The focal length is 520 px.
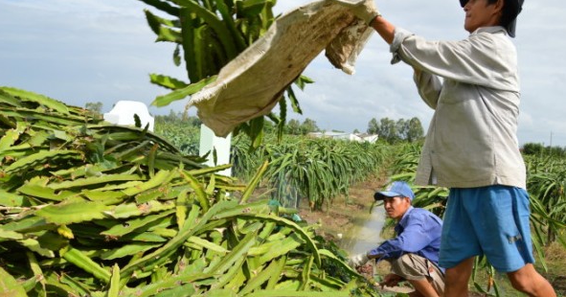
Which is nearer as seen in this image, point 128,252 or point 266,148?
point 128,252

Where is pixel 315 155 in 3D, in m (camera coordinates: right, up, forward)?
(0.64, -0.14, 10.08)

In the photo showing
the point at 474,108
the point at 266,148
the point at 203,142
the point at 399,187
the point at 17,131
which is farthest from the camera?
the point at 266,148

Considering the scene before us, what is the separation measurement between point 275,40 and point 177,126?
26096 millimetres

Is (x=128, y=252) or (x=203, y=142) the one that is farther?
(x=203, y=142)

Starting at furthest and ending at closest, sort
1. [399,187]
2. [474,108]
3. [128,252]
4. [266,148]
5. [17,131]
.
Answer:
[266,148], [399,187], [474,108], [17,131], [128,252]

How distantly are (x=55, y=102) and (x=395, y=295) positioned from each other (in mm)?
1536

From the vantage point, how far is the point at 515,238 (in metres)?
2.03

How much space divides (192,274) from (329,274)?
662 millimetres

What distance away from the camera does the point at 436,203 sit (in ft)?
15.1

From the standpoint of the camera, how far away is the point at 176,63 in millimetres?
1997

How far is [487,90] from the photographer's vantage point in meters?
2.05

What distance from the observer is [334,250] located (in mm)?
2033

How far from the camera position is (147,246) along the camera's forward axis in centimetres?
147

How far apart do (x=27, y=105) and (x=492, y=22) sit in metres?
1.88

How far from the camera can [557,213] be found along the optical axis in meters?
6.91

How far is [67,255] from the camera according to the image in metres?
1.37

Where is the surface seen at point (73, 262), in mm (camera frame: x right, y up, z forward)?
(-556, -303, 1367)

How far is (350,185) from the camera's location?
45.1 feet

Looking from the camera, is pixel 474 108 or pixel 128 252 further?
pixel 474 108

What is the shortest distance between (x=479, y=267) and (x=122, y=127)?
159 inches

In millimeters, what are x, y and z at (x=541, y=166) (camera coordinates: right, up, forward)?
(5217, -358, 10409)

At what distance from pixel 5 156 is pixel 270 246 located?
2.86ft
